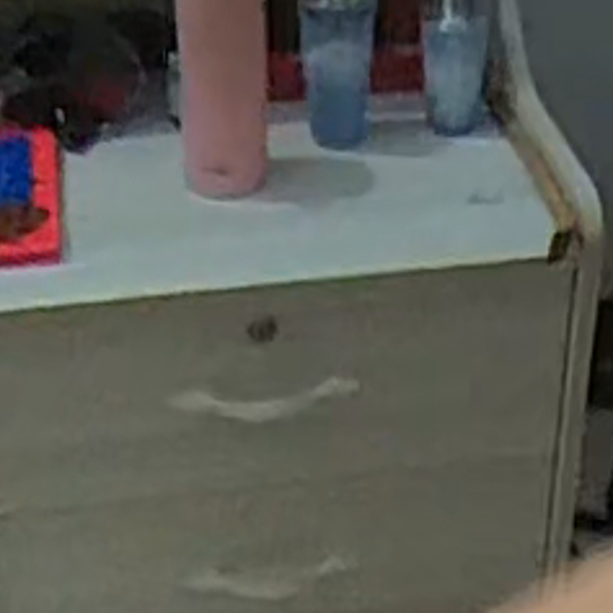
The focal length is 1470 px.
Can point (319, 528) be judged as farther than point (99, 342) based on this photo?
Yes

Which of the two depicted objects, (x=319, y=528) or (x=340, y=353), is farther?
(x=319, y=528)

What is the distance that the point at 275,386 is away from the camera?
109.8 cm

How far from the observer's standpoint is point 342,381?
1.11 meters

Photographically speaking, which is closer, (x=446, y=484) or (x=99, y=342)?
(x=99, y=342)

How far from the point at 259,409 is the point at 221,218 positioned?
0.15m

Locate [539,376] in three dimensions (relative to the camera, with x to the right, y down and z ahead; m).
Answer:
(0.179, 0.054, 1.153)

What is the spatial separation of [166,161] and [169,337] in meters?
0.18

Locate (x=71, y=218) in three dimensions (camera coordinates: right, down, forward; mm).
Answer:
(-178, -67, 1104)

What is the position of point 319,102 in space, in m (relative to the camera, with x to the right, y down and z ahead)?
(0.010, -0.165, 1.188)

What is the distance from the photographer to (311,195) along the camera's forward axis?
1142mm

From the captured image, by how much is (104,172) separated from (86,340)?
172mm

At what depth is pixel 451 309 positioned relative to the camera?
108.3cm

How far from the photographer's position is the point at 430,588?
128.8 centimetres

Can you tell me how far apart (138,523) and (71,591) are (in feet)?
0.30

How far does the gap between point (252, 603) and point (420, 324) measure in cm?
30.5

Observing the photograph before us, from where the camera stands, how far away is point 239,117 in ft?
3.79

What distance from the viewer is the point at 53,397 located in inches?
42.70

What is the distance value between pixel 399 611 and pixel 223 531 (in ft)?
0.68

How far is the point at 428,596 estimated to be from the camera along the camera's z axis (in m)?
1.29

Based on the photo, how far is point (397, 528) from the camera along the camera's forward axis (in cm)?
122.1
